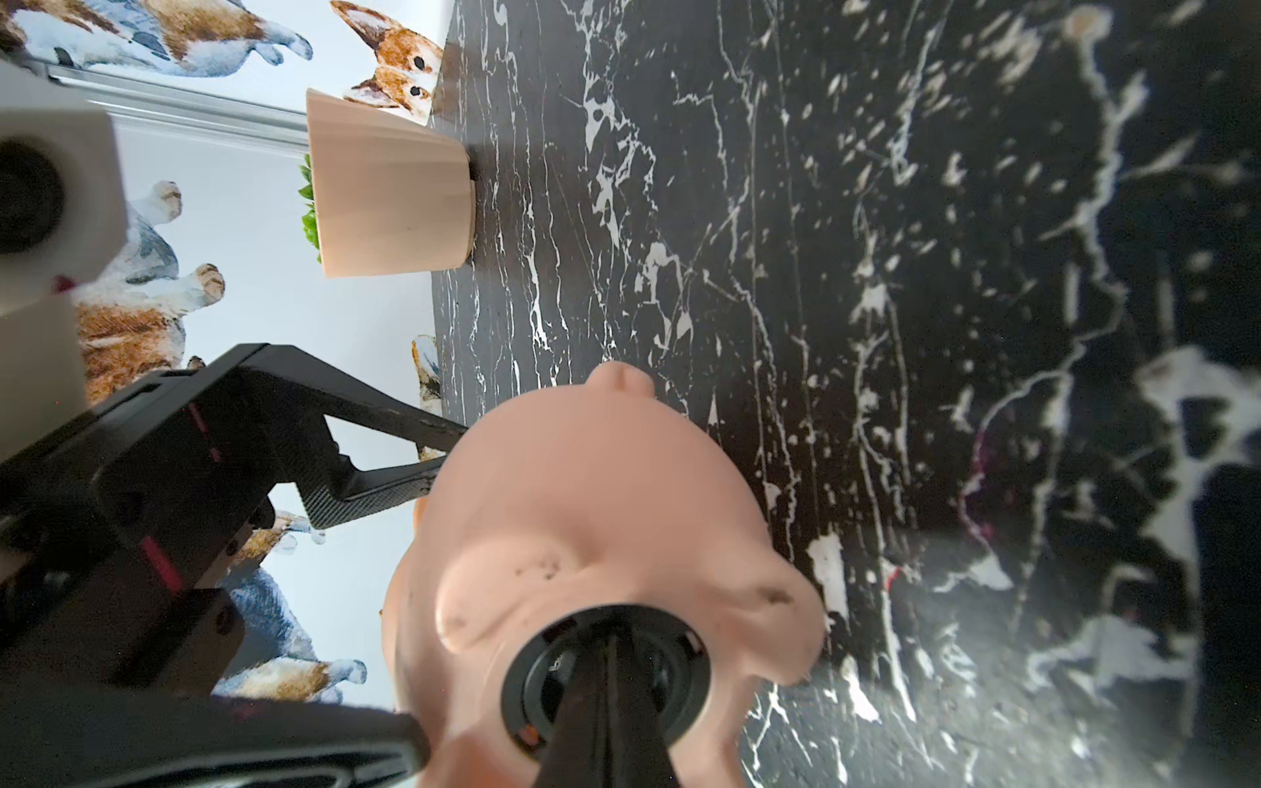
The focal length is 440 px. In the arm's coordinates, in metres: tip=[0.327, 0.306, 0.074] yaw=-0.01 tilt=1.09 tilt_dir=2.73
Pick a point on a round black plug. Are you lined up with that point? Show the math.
Round black plug: pixel (533, 677)
Spot straight below the gripper: (614, 651)
Gap right in the picture: about 0.005 m (as if seen from straight overhead; perspective puts the point's pixel left of the landing spot)
Gap up in the picture: about 0.005 m (as if seen from straight overhead; perspective puts the point's pixel below the landing spot)
Picture right, in the arm's axes = (cos(yaw), sin(yaw)) = (cos(-0.01), sin(-0.01)) = (1.000, -0.010)
Picture up, in the arm's axes = (-sin(yaw), cos(yaw)) = (0.010, 1.000)
Move = gap right * picture right + gap up * picture up = 0.005 * (1.000, -0.010) + 0.005 * (0.010, 1.000) = (0.005, 0.005) m
Target = tip + move = (0.327, 0.306) + (0.005, 0.005) = (0.332, 0.311) m
Length of the move = sqrt(0.005^2 + 0.005^2) = 0.007 m
Lined up (within 0.02 m)? 0.007 < 0.02, so yes
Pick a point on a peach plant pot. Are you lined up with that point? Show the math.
Peach plant pot: pixel (390, 189)
Spot straight below the gripper: (614, 651)
Gap right in the picture: about -0.321 m
Gap up in the picture: about 0.176 m
Picture right, in the arm's axes = (cos(yaw), sin(yaw)) = (cos(-0.01), sin(-0.01)) = (1.000, -0.010)
Picture up, in the arm's axes = (-sin(yaw), cos(yaw)) = (0.010, 1.000)
Move = gap right * picture right + gap up * picture up = -0.321 * (1.000, -0.010) + 0.176 * (0.010, 1.000) = (-0.319, 0.179) m
Target = tip + move = (0.327, 0.306) + (-0.319, 0.179) = (0.008, 0.485) m
Length of the move = sqrt((-0.319)^2 + 0.179^2) = 0.366 m
Lined up (within 0.02 m)? 0.366 >= 0.02, so no
